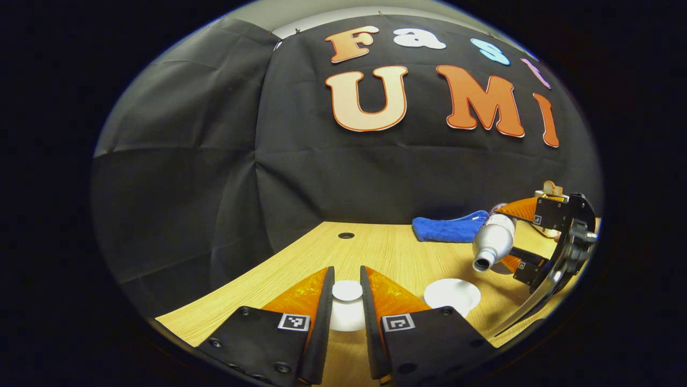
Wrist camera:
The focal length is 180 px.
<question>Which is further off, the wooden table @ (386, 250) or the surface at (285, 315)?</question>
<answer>The wooden table @ (386, 250).</answer>
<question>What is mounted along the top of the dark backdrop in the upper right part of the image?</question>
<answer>It is a set of large decorative letters.</answer>
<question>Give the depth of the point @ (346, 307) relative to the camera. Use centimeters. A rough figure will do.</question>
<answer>9 centimetres.</answer>
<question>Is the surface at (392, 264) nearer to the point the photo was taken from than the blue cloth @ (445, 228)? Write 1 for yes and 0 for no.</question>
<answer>1</answer>
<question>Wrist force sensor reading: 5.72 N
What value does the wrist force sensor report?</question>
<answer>5.72 N</answer>
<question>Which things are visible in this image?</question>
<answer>Two grippers, a silver bottle, a blue cloth-like item, white objects, a wooden table, a black cloth backdrop and decorative letters are visible.</answer>
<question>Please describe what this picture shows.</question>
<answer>A fisheye view shows a gripper around a white object above a light wooden table, with a second gripper holding a silver bottle at the right and a black cloth backdrop bearing letters behind.</answer>
